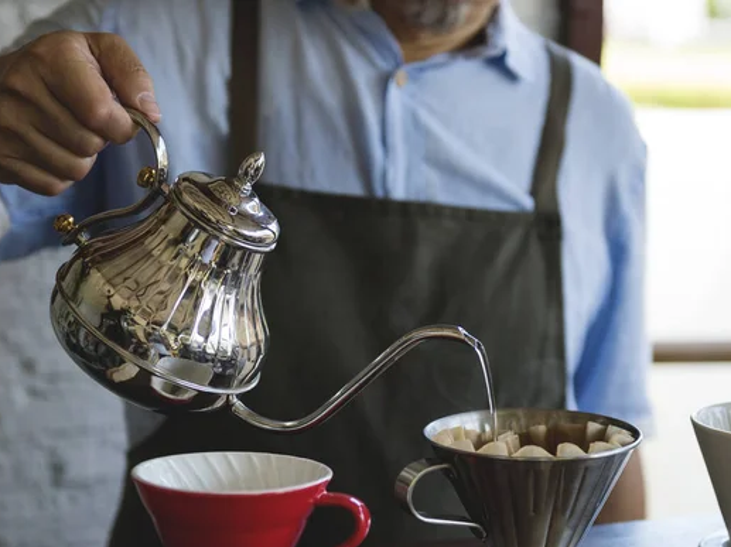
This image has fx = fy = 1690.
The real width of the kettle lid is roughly 64 millimetres.
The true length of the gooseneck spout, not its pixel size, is 135 millimetres.
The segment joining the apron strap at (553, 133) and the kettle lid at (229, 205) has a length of 621 millimetres.
